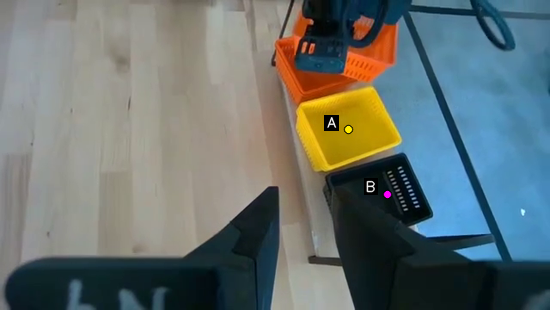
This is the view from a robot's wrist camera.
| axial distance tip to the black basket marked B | 0.347 m |
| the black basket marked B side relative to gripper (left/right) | right |
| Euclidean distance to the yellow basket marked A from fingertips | 0.429 m |
